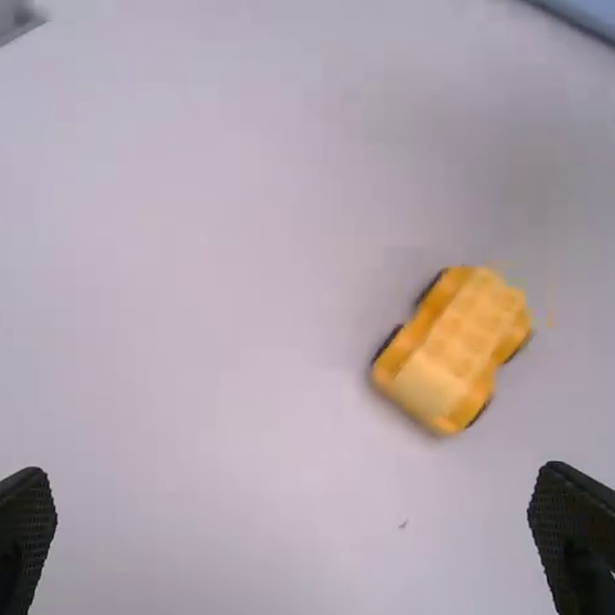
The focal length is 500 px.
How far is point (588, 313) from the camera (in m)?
0.316
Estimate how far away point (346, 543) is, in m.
0.242
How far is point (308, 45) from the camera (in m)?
0.398
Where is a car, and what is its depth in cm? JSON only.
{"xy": [438, 361], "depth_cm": 24.5}
